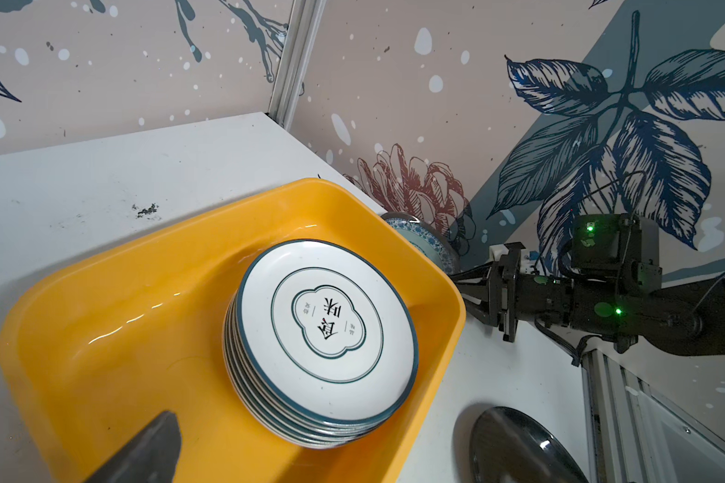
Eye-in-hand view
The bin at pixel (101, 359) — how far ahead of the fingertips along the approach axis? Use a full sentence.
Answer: The fingertips would come level with the bin at pixel (101, 359) after a forward move of 11.9 centimetres.
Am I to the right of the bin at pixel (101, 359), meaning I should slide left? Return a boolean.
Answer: True
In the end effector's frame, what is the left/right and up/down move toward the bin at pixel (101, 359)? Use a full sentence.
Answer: To center the bin at pixel (101, 359) on the tool axis, the gripper moves 17.7 centimetres to the left and 9.7 centimetres down.
